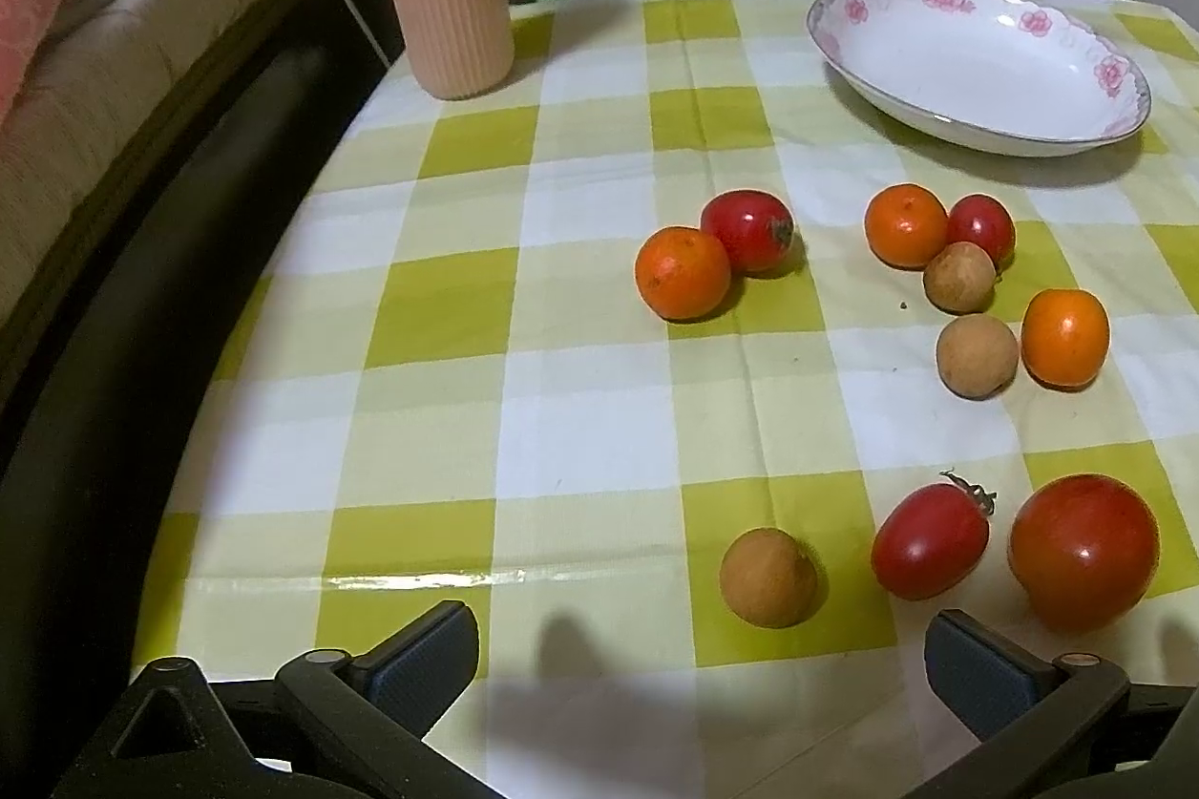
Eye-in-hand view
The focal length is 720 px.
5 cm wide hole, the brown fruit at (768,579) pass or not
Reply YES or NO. YES
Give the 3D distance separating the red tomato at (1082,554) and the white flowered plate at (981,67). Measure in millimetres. 294
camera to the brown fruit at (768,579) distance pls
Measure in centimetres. 17.1
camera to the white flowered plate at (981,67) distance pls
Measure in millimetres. 328
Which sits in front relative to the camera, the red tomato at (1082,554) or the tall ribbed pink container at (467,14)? red tomato
